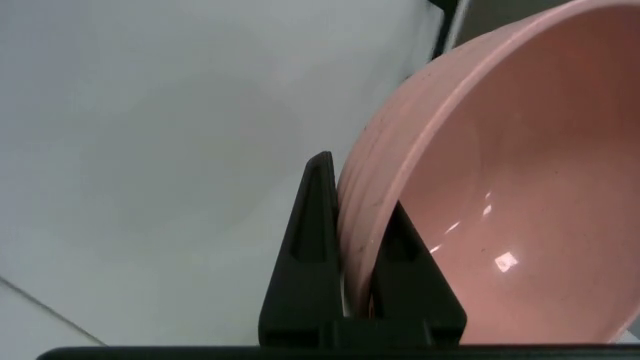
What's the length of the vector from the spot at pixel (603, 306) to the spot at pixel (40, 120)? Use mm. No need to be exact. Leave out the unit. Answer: 297
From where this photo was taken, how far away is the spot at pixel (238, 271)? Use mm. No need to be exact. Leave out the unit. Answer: 362
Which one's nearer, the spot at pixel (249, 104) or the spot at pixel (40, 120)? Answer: spot at pixel (40, 120)
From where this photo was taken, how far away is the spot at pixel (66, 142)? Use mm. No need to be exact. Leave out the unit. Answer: 185
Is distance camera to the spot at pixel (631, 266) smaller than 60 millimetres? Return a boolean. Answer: False
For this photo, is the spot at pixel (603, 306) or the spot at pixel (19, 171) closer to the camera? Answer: spot at pixel (603, 306)
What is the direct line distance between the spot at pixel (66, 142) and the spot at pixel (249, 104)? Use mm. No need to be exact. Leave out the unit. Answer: 109
